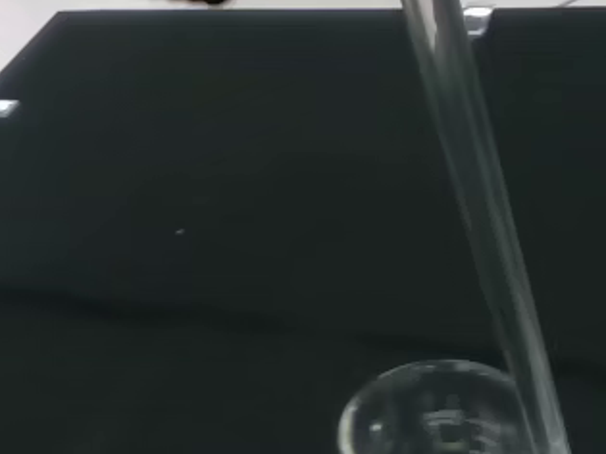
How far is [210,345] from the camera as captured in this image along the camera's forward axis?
60.1 cm

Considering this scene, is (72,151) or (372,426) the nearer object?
(372,426)

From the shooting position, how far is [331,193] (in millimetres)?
692

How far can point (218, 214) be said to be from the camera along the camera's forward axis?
69.0 centimetres

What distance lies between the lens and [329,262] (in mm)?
641

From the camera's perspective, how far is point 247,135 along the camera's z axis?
0.755m

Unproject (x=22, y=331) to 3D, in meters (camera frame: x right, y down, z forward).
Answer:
(-0.152, 0.057, 0.629)

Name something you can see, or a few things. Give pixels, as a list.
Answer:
- rod [478, 179]

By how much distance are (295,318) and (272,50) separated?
0.957 ft

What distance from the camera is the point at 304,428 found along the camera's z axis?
1.797ft

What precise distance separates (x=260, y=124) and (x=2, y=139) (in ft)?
0.599

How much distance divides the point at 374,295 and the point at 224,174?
153 millimetres

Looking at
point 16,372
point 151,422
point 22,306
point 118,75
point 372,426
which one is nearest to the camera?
point 372,426

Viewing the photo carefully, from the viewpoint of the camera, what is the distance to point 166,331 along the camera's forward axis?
613mm

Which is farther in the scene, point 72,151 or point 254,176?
point 72,151

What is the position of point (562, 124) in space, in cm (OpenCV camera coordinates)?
(15.3, -6.2, 71.5)

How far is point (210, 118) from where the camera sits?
0.779 metres

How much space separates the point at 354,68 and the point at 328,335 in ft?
0.873
